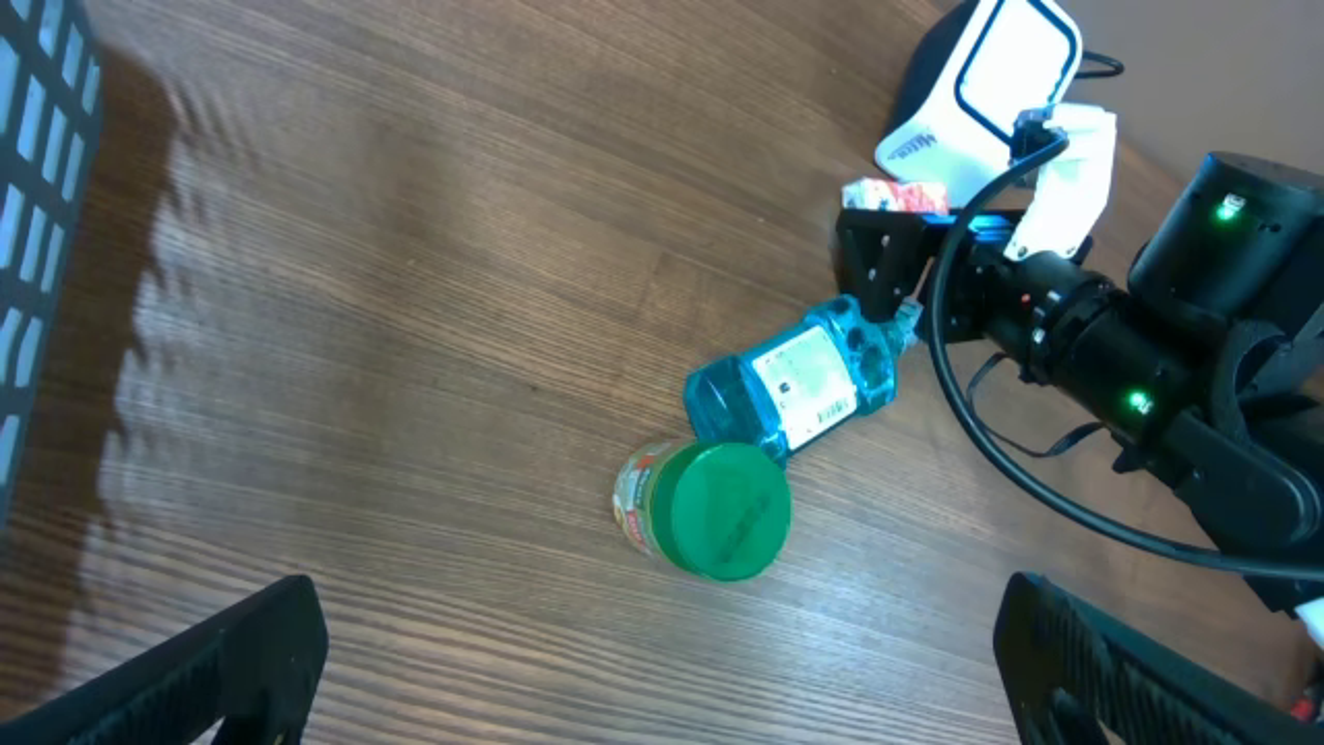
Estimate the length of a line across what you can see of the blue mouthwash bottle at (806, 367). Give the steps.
Real span ≈ 6.6 cm
Endpoints: (786, 330), (837, 424)
Apparent span = √((837 - 786)² + (424 - 330)²) = 107 px
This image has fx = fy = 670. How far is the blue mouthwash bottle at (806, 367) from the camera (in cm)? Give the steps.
Distance from the camera = focal length · real span / apparent span = 670 · 6.6 / 107 = 41.3 cm
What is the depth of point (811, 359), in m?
0.402
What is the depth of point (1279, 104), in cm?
52.6
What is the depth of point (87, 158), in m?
0.285
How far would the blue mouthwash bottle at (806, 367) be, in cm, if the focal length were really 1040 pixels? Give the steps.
Distance from the camera = focal length · real span / apparent span = 1040 · 6.6 / 107 = 64.1 cm
